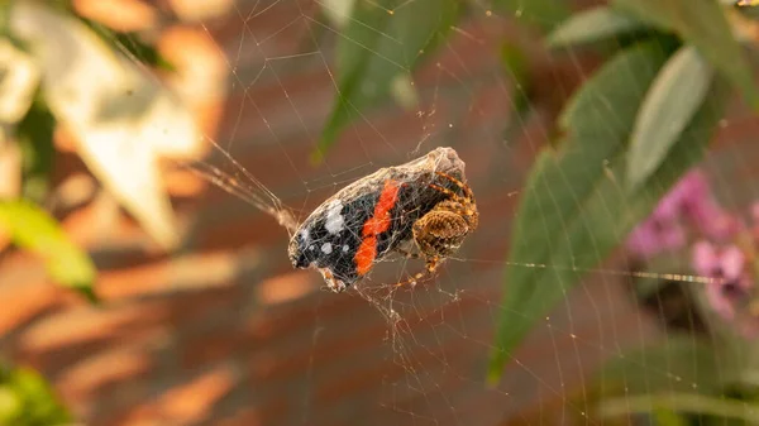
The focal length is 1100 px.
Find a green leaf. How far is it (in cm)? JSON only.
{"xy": [587, 190], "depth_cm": 24.1}
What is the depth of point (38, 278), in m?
0.34
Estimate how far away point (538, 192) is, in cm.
23.8
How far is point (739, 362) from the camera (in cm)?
33.9
